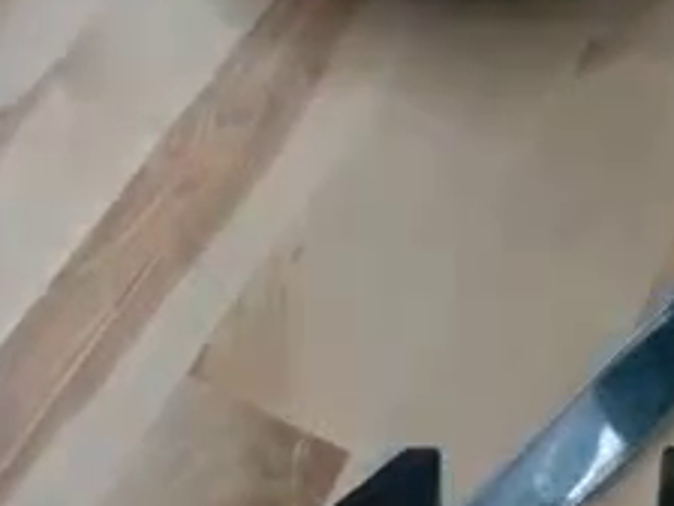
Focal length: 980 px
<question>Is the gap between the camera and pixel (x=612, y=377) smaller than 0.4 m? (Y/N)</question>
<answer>Y</answer>
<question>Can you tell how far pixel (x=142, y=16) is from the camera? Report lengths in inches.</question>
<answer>approximately 11.9 in</answer>
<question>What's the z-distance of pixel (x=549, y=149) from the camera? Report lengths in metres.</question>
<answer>approximately 0.257 m</answer>
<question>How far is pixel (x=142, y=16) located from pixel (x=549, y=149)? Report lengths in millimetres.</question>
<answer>approximately 129 mm</answer>
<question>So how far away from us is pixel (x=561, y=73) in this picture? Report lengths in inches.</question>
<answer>approximately 10.6 in</answer>
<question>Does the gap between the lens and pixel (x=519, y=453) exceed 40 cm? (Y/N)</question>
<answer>N</answer>
